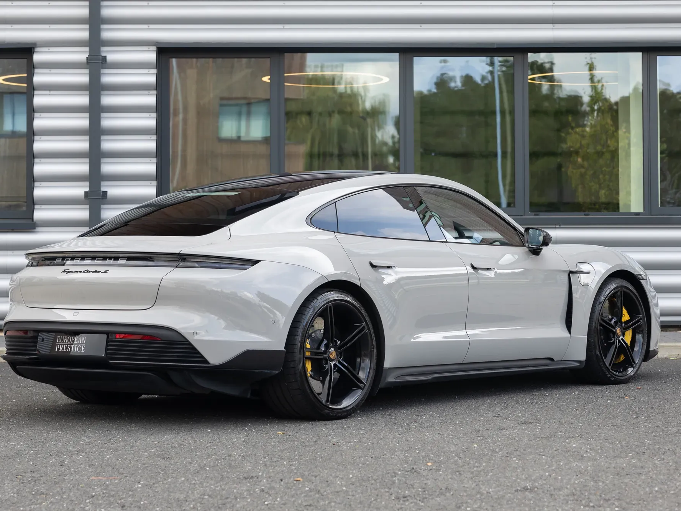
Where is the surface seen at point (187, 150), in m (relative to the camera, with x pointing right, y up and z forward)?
(-1.69, 1.16, 11.06)

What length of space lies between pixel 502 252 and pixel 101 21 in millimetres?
6060

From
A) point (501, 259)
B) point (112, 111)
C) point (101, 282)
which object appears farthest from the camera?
point (112, 111)

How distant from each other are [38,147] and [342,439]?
6.91m

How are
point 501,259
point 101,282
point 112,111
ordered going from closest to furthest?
1. point 101,282
2. point 501,259
3. point 112,111

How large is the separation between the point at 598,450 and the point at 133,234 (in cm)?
266

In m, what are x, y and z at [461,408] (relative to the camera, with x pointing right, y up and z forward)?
(0.72, -0.91, 5.95)

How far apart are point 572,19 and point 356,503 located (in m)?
8.48

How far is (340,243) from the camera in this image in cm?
558

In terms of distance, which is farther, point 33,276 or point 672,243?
point 672,243

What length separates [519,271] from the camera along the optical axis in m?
6.56

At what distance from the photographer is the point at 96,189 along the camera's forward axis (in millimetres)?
10569

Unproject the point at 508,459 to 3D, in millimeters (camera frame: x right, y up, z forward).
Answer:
(747, -904, 4461)

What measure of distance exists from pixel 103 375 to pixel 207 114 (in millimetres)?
6474

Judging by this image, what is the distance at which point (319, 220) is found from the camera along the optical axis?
5648mm

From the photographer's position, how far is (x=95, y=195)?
34.5 ft

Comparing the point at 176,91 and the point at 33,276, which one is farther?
the point at 176,91

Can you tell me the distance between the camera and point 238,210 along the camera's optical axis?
5.51m

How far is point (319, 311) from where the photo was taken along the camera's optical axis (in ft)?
17.4

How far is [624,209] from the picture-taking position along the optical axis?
1134 centimetres

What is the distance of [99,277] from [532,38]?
7231 mm

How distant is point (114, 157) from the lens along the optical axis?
10.7m

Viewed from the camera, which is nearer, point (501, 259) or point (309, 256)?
point (309, 256)
